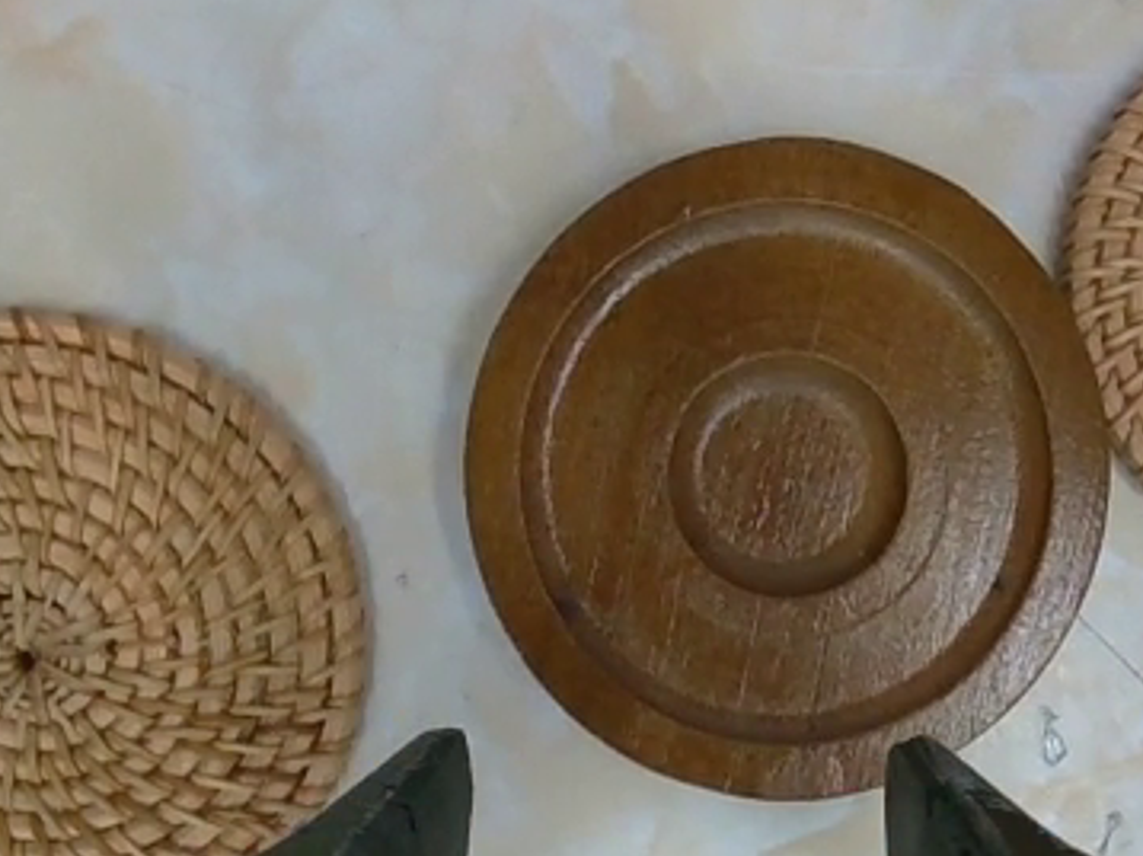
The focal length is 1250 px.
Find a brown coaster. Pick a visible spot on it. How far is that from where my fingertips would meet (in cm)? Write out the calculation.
Where the fingertips would meet: at (678, 769), depth ≈ 14.9 cm
Brown coaster: at (787, 477), depth ≈ 21.1 cm
Forward = object depth − fingertip depth = 21.1 − 14.9 = 6.2 cm
Right of the fingertips ≈ 1.9 cm
Down from the fingertips ≈ -4.1 cm
Straight-line distance = √(forward² + right² + down²) = √(6.2² + 1.9² + (-4.1)²) = 7.7 cm
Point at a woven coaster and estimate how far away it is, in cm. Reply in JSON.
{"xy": [20, 614], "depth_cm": 19.9}
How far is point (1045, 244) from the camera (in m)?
0.22
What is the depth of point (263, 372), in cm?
20.6
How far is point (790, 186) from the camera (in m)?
0.20
